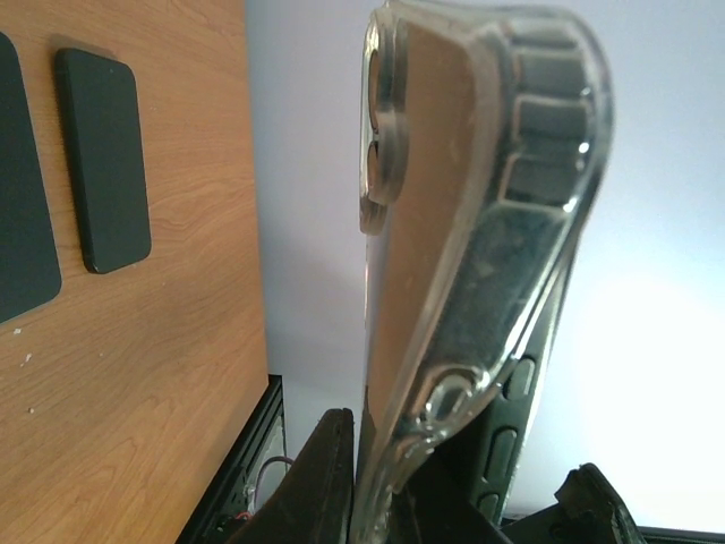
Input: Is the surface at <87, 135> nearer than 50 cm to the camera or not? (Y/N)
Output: Y
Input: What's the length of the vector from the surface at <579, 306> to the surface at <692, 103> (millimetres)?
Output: Roughly 323 mm
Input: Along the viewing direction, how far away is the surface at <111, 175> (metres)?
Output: Roughly 0.320 m
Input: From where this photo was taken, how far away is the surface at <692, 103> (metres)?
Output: Roughly 0.610 m
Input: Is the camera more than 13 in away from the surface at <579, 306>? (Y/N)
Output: Y
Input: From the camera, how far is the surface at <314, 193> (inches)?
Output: Roughly 27.4 in
